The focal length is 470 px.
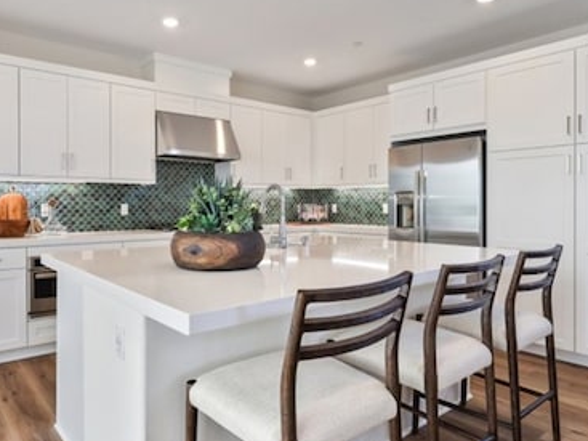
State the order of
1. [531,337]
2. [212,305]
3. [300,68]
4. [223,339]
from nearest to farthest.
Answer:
[212,305]
[223,339]
[531,337]
[300,68]

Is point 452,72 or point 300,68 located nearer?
point 452,72

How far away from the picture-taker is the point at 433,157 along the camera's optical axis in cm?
421

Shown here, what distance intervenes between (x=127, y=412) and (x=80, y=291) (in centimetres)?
65

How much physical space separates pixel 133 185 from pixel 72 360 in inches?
109

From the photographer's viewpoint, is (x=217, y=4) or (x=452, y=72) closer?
(x=217, y=4)

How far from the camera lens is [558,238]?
3.57 m

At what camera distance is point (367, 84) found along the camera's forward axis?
5669 millimetres

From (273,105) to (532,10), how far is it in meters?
2.68

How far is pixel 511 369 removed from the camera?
2.00 meters

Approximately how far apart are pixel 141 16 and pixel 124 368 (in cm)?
298

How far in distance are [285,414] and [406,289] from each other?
0.50 m

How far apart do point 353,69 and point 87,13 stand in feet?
8.97

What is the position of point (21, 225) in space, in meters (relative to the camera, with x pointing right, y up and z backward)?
(-2.08, -0.04, -3.42)

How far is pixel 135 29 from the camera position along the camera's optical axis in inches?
149

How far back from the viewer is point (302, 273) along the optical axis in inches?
68.3

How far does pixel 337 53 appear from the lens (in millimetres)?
4585

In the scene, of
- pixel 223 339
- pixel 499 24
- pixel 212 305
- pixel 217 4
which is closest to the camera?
pixel 212 305

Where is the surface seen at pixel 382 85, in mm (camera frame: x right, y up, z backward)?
(983, 1524, -5526)

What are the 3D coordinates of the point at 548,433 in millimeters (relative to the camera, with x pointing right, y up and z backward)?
(1252, -1059, -2403)

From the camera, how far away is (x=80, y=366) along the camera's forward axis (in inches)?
74.8

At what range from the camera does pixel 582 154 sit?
346cm
